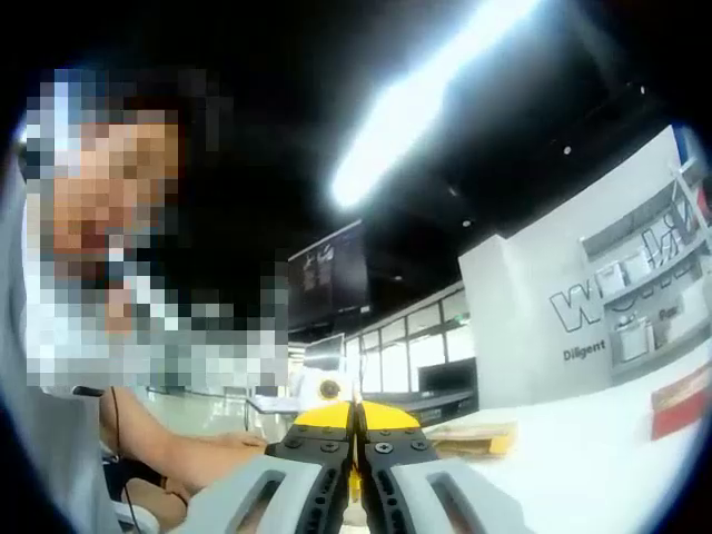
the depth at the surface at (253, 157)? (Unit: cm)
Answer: 181.9 cm
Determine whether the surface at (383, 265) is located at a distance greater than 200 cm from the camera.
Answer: yes
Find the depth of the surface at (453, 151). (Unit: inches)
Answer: 71.8 in
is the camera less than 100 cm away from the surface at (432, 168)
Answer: no
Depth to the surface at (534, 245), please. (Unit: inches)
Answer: 85.3 in
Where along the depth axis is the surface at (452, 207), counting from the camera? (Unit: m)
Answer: 2.437 m
